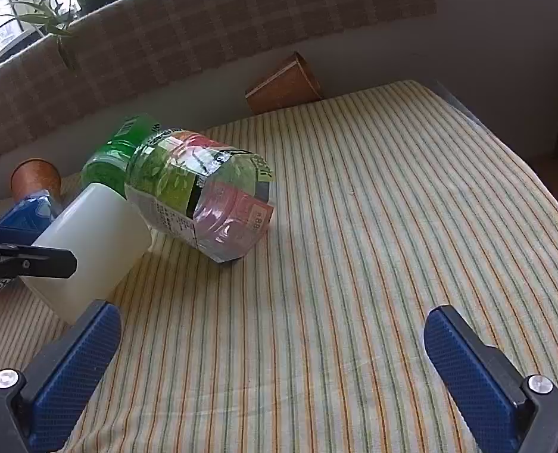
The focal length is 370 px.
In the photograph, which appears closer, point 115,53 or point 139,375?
point 139,375

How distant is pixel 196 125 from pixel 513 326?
17.61 inches

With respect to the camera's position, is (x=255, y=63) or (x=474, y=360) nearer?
(x=474, y=360)

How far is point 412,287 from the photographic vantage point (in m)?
0.217

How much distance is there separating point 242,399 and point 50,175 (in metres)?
0.359

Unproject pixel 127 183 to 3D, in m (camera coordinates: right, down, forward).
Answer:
(-0.117, -0.032, 0.266)

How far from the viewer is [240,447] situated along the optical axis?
0.170m

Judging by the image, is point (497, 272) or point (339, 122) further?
point (339, 122)

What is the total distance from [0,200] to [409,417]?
2.119 ft

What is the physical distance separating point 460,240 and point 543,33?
49.0 centimetres

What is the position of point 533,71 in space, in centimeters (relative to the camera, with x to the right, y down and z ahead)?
(43.7, -25.1, 47.1)

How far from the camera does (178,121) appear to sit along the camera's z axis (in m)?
0.482

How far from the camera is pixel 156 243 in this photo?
1.013 feet

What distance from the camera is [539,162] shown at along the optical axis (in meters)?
0.584

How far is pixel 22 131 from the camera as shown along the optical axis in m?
0.456

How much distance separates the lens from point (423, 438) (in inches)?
5.88

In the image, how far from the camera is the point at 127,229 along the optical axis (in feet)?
0.860
